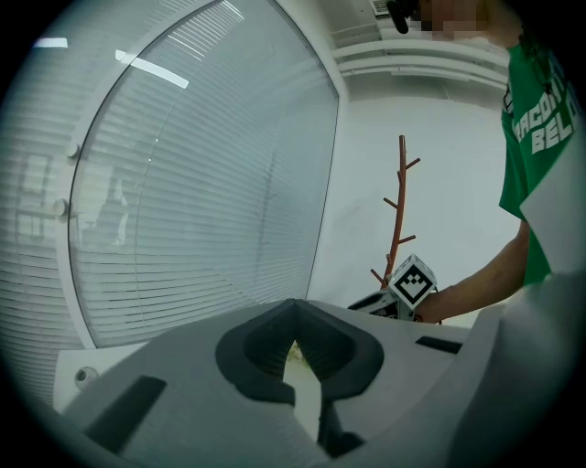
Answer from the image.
[INFO] depth reading for the spot at pixel [232, 270]: 0.441 m
[INFO] distance from camera to the spot at pixel [368, 164]: 0.888 m
[INFO] viewer distance to the spot at pixel [331, 134]: 0.929 m
[INFO] depth at the spot at pixel [295, 260]: 0.767 m
[INFO] lens-to-spot at pixel [328, 203] distance: 0.970 m
[INFO] estimated 3D distance, the spot at pixel [328, 203] to the spot at pixel [295, 260]: 0.488 m
[INFO] camera distance difference the spot at pixel [344, 232] vs the spot at pixel [292, 235]: 0.220 m
[INFO] the spot at pixel [331, 134] ↔ the spot at pixel [344, 232] distance: 0.770 m
